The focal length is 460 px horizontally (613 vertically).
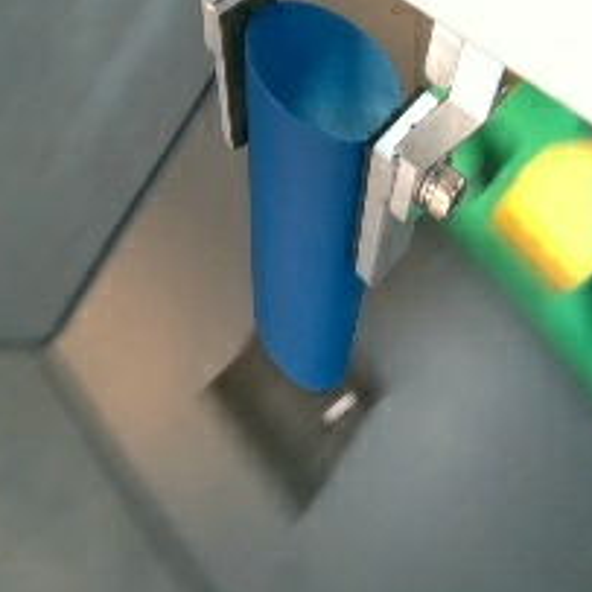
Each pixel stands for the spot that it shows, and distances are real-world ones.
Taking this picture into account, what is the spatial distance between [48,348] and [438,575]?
1.416 ft

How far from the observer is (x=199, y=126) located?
0.469m

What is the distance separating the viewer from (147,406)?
0.466 m

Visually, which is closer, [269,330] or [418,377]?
[269,330]

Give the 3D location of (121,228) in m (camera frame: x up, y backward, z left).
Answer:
(0.054, -0.485, 0.189)

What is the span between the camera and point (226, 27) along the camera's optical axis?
0.418 feet

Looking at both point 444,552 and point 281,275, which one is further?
point 444,552

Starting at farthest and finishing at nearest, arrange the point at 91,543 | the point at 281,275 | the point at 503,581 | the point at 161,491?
the point at 161,491 > the point at 91,543 > the point at 503,581 > the point at 281,275

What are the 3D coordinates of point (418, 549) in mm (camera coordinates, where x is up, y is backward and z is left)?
(-163, -396, -105)

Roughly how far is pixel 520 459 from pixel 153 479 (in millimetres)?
341

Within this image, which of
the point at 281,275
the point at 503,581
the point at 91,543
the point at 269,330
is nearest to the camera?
the point at 281,275

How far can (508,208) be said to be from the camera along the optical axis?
304mm

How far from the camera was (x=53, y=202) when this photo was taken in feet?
1.483

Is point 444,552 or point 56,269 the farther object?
point 56,269

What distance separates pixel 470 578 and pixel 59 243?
0.455 meters

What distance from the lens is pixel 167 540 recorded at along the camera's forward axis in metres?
0.448

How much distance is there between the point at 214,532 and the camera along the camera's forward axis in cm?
44.2

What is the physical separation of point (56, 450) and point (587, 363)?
1.562ft

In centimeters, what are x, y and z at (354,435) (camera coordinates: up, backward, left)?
(-9.3, -40.8, -5.2)

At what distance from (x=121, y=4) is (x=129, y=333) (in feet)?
0.799

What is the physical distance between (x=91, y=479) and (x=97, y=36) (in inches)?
12.70

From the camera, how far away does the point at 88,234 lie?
0.472 m

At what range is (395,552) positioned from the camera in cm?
40.1
